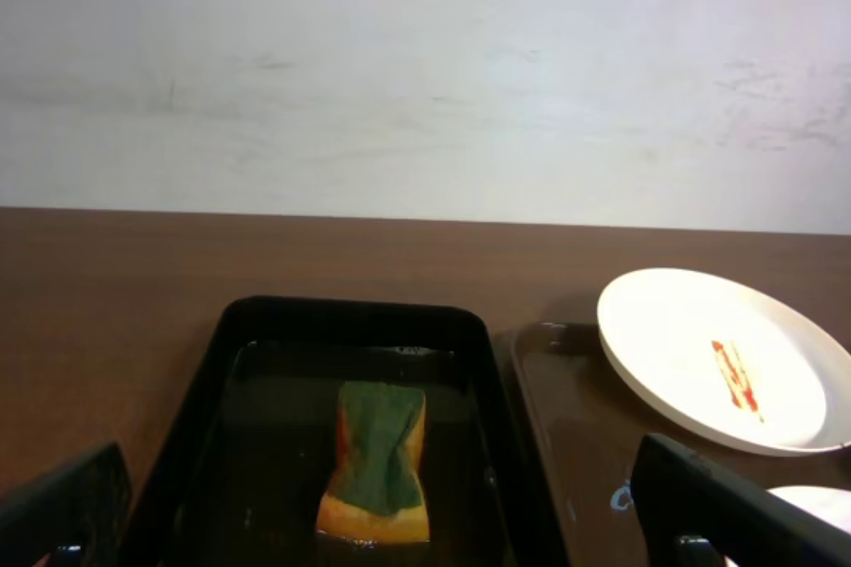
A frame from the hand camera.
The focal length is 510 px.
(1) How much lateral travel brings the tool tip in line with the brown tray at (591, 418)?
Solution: 14.3 cm to the right
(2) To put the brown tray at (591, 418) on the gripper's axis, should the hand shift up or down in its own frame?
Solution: Down
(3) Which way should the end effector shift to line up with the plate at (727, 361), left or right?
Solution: Right
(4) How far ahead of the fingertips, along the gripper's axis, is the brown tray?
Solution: 20.5 cm
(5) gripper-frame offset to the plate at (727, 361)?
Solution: 26.8 cm to the right / 15.6 cm down / 26.0 cm forward
